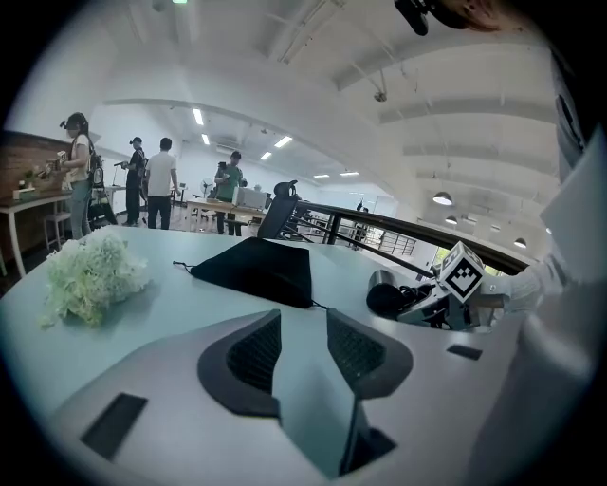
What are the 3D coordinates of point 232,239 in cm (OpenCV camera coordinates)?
(-27.1, -0.8, 51.1)

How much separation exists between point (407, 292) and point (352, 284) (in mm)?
157

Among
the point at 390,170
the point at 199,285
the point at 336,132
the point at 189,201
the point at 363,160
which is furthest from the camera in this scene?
the point at 390,170

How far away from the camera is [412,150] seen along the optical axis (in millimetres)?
3098

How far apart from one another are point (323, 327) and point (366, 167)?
3697 mm

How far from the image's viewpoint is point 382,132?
2.891 meters

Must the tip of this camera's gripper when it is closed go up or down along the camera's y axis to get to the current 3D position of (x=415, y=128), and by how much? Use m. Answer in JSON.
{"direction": "up", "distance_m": 2.729}

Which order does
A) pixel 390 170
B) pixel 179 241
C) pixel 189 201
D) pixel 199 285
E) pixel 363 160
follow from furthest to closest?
pixel 390 170, pixel 363 160, pixel 189 201, pixel 179 241, pixel 199 285

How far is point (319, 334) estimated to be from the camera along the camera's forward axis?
0.642 feet

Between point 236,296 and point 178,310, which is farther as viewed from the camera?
point 236,296

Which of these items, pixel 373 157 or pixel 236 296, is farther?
pixel 373 157

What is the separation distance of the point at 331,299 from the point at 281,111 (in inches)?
106.98

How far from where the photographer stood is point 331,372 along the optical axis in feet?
0.448

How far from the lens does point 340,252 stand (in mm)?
746

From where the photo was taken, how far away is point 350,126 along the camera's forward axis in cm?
246.5

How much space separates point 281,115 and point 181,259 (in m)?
2.591

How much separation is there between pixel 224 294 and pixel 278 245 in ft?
1.034

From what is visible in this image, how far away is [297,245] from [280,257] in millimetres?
235

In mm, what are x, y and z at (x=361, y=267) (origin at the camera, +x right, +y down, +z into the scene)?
(244, 109, 582)

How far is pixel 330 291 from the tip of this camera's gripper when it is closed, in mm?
237

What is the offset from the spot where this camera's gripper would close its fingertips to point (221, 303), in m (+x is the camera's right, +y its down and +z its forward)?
(-0.143, 0.047, 0.094)

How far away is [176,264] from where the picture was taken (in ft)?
0.829

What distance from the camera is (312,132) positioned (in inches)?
85.44

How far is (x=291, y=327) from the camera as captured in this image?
20.0 cm

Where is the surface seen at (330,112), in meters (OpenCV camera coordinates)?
(0.498, -2.473, 2.167)

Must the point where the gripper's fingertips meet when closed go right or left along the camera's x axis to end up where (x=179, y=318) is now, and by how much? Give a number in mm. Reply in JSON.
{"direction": "left", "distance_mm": 178}

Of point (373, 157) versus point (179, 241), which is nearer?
point (179, 241)
